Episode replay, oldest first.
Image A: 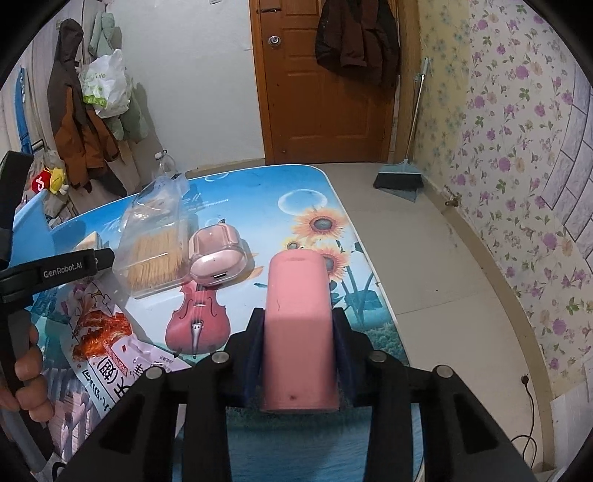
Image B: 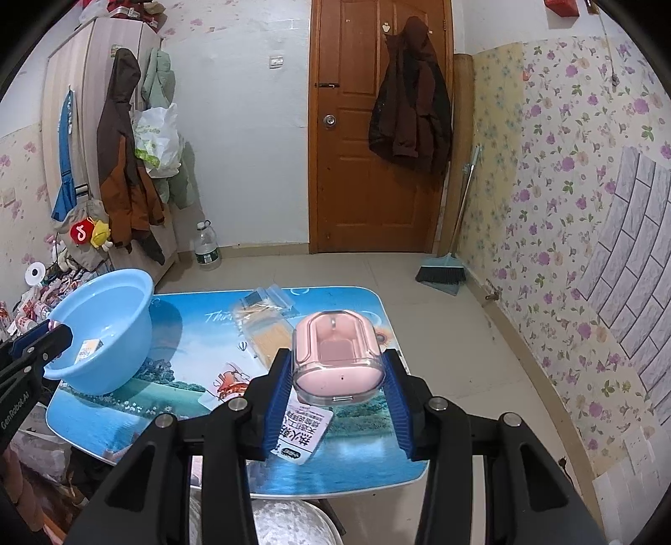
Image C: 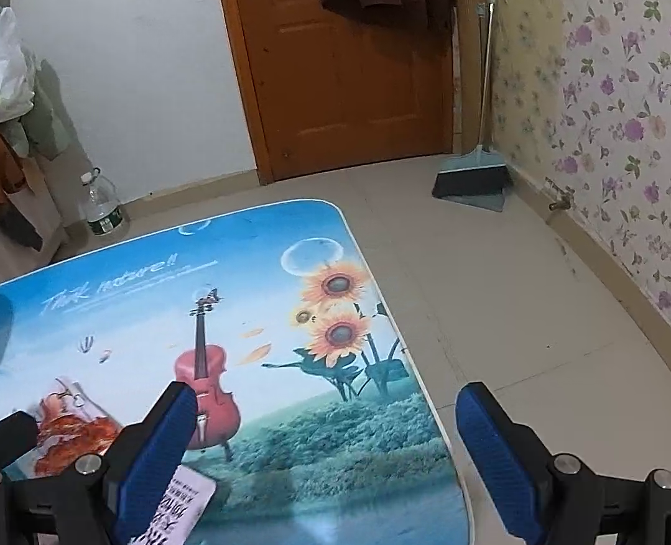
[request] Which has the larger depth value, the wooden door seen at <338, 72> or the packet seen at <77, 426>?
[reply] the wooden door
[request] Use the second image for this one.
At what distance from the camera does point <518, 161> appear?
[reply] roughly 91.6 cm
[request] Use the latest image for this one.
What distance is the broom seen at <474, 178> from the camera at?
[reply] roughly 134.2 cm
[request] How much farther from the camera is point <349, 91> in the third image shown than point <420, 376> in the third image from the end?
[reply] 140.3 cm
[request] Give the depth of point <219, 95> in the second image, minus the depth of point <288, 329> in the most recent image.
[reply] 86.8 cm
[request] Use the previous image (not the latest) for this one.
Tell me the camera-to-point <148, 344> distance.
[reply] roughly 30.6 cm
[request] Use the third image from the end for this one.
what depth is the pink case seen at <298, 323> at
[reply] roughly 9.9 cm
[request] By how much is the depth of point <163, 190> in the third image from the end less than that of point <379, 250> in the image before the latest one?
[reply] 161.7 cm
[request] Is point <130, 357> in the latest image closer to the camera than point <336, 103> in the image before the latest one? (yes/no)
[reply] yes
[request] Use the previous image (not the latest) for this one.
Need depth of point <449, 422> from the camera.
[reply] roughly 6.1 cm
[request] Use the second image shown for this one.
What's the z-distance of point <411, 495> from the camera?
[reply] roughly 56.9 cm
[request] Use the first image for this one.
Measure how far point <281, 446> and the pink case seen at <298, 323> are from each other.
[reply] roughly 6.6 cm
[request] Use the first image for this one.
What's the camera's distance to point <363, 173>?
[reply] roughly 143.6 cm
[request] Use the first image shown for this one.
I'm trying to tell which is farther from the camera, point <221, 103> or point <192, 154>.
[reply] point <192, 154>
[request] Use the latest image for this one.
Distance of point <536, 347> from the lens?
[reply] roughly 85.9 cm
